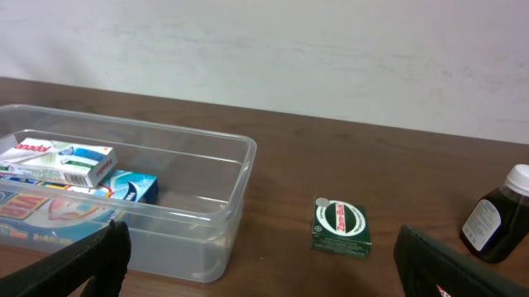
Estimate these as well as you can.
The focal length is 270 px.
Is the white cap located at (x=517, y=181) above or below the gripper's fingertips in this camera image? Above
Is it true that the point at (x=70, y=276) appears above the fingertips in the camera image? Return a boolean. False
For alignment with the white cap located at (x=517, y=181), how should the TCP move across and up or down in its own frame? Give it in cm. 25.5cm to the right, then 7.1cm down
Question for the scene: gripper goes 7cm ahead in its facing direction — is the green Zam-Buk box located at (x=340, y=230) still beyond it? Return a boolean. True
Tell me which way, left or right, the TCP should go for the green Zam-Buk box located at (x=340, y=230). Right
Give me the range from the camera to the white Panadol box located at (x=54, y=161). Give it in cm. Approx. 29.6cm
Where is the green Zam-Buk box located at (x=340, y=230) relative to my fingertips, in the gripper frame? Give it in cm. 8.5cm to the right, then 13.2cm down, then 15.6cm forward
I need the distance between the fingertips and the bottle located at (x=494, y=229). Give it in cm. Approx. 31.6cm
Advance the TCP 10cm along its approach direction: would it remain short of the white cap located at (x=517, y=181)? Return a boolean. True
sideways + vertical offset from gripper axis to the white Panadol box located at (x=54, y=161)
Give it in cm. 23.3cm to the left, then 6.6cm down
